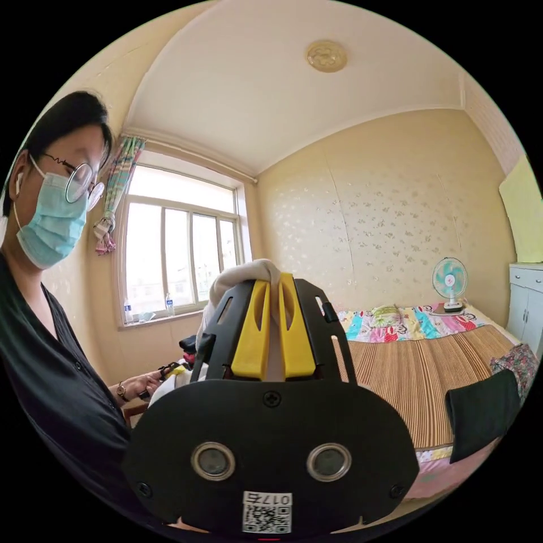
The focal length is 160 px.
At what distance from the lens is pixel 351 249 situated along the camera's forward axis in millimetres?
1974

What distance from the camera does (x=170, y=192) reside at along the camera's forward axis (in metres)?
1.922

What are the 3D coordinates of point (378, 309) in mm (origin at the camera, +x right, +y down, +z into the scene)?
(1318, 375, 1628)

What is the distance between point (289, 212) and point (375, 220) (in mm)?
1388

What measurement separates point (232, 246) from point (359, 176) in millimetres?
2344

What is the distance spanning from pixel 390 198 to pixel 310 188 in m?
1.229

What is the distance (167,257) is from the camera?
1.840 meters

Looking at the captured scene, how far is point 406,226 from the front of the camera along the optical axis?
1470 mm

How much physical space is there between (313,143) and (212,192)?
6.587ft

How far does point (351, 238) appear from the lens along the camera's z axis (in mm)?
1962

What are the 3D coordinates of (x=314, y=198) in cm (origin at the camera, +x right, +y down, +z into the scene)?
(70.7, -125.0, 224.4)

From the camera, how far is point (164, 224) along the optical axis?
6.012 feet

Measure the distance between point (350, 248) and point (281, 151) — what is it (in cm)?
211.8

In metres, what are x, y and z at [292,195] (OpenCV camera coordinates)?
(0.393, -1.411, 2.478)

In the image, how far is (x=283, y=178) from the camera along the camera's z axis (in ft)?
8.351

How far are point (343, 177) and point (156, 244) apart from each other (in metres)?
2.775

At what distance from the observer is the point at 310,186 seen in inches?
88.99

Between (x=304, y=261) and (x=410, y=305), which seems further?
(x=304, y=261)

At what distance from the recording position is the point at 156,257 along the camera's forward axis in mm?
1717

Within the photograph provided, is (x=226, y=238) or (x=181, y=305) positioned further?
(x=226, y=238)
